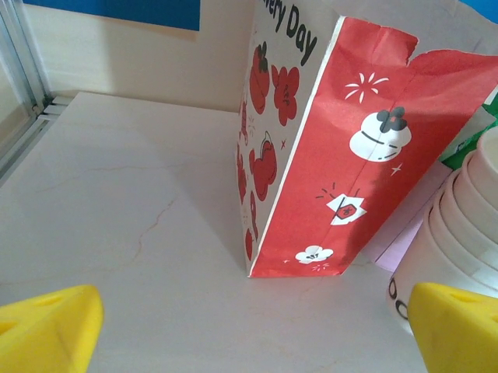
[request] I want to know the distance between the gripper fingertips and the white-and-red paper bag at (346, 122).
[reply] It's 13.4 centimetres.
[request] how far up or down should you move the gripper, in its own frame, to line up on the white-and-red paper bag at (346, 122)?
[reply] Go 2.6 centimetres up.
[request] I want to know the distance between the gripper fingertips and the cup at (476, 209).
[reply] It's 16.3 centimetres.
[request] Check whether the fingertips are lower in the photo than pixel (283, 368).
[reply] No.
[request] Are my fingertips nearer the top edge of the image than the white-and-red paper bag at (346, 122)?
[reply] No.
